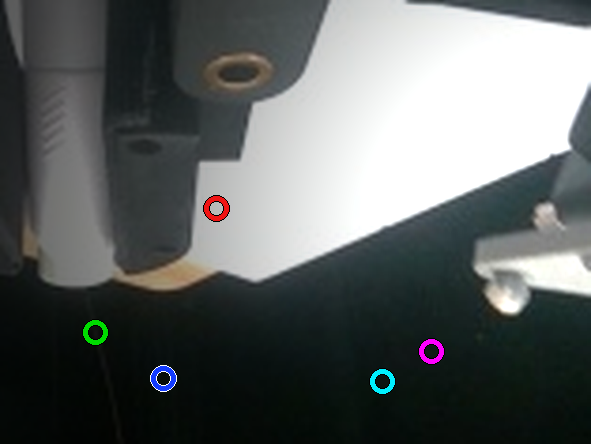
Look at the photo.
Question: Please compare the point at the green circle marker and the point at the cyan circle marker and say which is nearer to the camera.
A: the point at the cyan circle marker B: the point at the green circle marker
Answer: A

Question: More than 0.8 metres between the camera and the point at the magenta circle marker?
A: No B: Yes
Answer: B

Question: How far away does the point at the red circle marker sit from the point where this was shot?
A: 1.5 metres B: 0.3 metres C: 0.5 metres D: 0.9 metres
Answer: C

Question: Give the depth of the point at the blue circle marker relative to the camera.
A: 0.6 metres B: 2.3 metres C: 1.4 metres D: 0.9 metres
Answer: C

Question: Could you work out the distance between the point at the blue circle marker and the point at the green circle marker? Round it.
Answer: 0.2 metres.

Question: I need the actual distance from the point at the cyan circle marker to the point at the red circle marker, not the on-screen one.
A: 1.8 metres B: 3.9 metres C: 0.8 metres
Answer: C

